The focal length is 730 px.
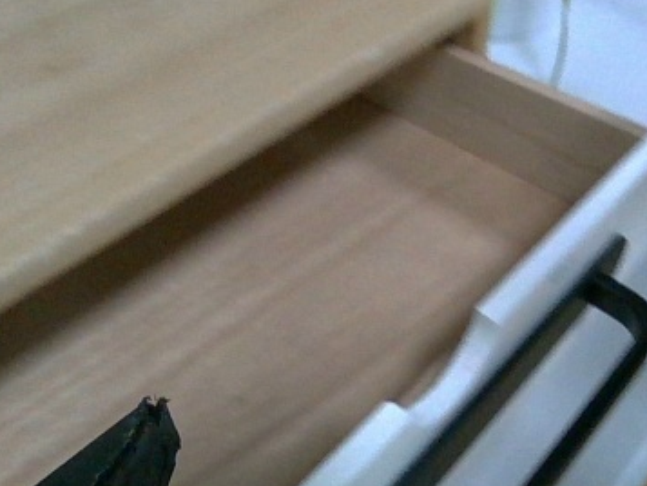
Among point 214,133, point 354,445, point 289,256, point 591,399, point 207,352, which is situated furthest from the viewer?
point 289,256

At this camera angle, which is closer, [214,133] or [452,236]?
[214,133]

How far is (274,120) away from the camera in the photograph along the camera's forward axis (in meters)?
0.276

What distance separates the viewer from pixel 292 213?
14.25 inches

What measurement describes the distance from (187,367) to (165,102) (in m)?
0.107

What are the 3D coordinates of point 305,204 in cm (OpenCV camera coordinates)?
(-0.8, -1.9, 36.5)

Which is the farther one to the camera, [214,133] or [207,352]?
[207,352]

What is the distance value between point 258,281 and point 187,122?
86 millimetres

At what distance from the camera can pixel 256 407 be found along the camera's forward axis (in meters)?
0.283

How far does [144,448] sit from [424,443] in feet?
0.414

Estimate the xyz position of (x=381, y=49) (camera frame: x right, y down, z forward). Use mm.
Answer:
(25, -81, 304)

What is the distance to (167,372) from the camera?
0.988 ft

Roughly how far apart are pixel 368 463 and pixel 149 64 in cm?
20.4

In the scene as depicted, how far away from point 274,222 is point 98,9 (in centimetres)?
13.1

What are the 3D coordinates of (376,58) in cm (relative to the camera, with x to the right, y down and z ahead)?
(2.2, -7.7, 30.3)

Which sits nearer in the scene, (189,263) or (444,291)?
(444,291)

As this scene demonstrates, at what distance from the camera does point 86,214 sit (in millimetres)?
243

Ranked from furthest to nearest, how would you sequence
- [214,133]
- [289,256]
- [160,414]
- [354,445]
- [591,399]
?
1. [289,256]
2. [214,133]
3. [591,399]
4. [354,445]
5. [160,414]

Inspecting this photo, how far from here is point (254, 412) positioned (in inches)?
11.07

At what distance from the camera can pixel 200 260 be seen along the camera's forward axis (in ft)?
1.138

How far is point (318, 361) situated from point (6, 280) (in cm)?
12.2

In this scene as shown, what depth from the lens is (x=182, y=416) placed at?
0.936 ft

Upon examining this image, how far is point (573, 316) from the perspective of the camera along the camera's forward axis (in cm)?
25.1
